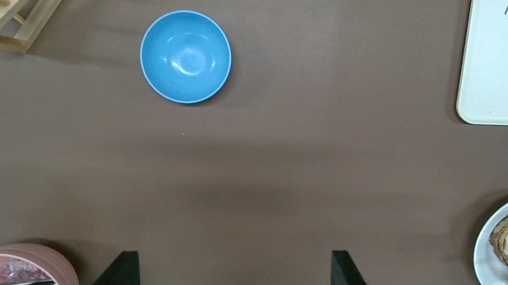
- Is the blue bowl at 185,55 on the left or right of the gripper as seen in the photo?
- left
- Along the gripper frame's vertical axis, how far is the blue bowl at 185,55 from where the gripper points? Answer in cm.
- up by 15.6 centimeters
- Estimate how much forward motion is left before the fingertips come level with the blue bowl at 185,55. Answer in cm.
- 36.9 centimeters
